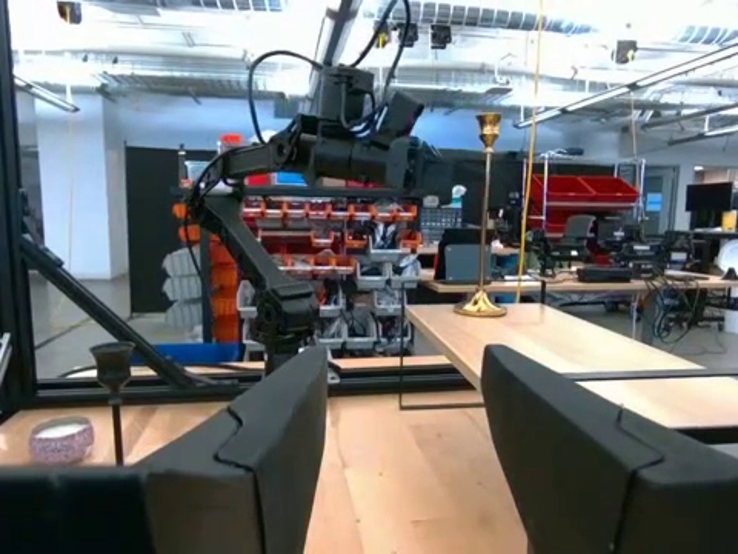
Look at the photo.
I'd like the distance from the camera to the spot at (558, 99).
16.4 ft
How far apart are the spot at (143, 136) and the spot at (558, 99) in real space, point to point?
13.6 ft
If I'm looking through this camera, how far away is the spot at (498, 90)?
16.0 ft
Report the depth value at the spot at (143, 136).
15.9 ft
I'd like the distance from the camera to the spot at (471, 86).
15.7 ft
